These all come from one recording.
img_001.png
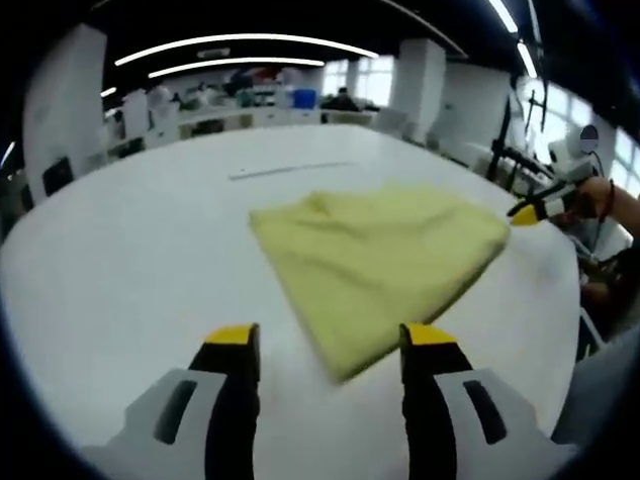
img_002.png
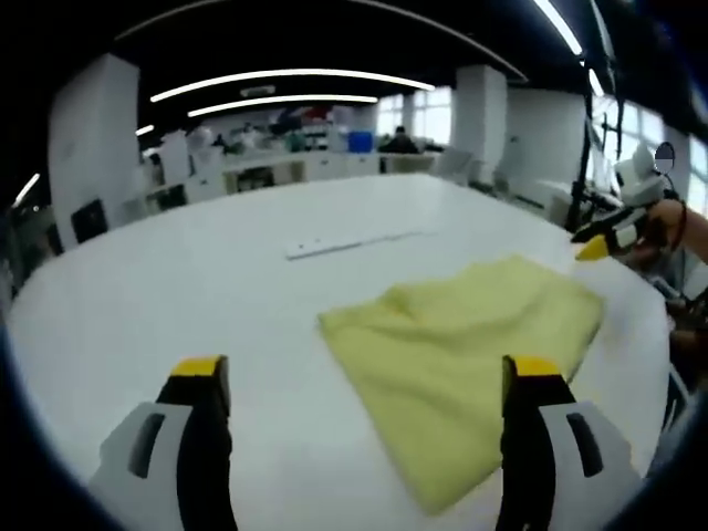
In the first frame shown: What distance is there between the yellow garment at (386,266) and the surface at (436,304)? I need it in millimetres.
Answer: I'd say 62mm.
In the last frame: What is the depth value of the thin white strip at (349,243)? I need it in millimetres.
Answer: The thin white strip at (349,243) sits about 402mm away.
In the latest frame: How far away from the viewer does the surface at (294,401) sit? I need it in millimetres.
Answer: Roughly 159mm from the viewpoint.
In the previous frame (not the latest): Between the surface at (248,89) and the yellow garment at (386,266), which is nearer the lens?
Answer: That's the yellow garment at (386,266).
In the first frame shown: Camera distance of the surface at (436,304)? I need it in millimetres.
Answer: Close to 167mm.
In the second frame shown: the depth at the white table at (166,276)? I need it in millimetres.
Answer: Maybe 307mm.
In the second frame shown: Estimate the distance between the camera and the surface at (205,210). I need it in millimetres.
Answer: I'd say 633mm.
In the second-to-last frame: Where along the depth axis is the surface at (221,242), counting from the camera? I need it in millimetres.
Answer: Maybe 221mm.
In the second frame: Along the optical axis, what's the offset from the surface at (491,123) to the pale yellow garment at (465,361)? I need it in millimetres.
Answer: Just about -3069mm.
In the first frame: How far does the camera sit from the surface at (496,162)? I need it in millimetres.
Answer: 647mm from the camera.
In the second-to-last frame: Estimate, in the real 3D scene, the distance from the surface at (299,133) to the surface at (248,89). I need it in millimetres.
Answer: Around 5418mm, point to point.
